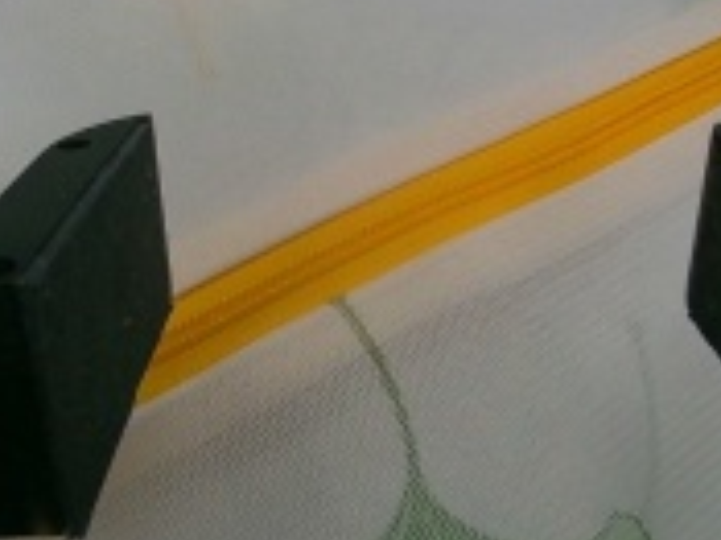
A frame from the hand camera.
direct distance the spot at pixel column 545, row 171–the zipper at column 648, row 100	25mm
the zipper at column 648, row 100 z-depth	151mm
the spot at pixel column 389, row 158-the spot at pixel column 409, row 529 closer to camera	the spot at pixel column 409, row 529
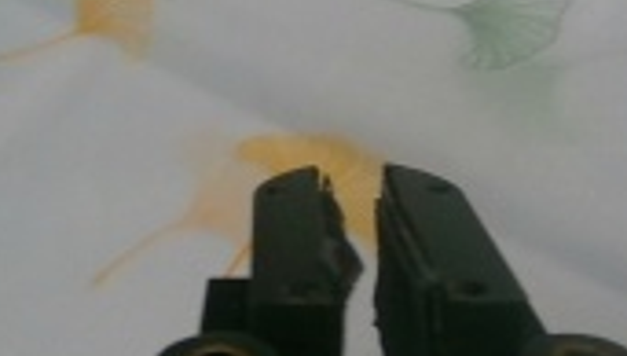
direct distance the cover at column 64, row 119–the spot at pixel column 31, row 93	18mm
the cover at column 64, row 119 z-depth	246mm
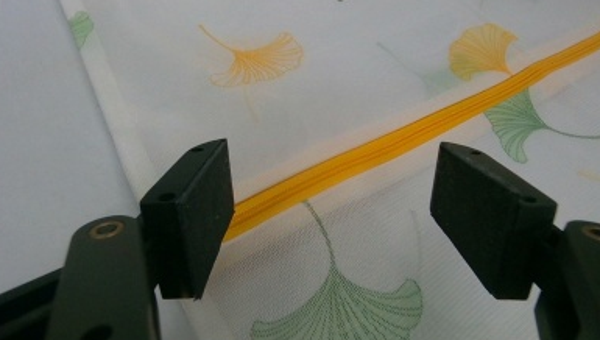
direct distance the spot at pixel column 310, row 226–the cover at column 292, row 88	73mm
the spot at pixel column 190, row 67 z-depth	171mm
